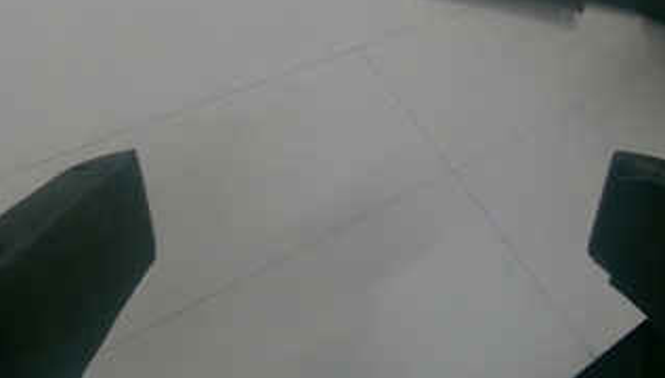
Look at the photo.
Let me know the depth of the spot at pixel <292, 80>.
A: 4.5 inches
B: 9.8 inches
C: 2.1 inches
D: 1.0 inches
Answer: B: 9.8 inches
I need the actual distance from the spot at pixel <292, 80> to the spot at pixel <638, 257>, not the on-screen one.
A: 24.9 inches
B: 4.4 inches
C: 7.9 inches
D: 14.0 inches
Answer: C: 7.9 inches
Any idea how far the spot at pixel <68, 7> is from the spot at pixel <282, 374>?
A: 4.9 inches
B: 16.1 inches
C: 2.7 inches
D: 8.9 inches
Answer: D: 8.9 inches
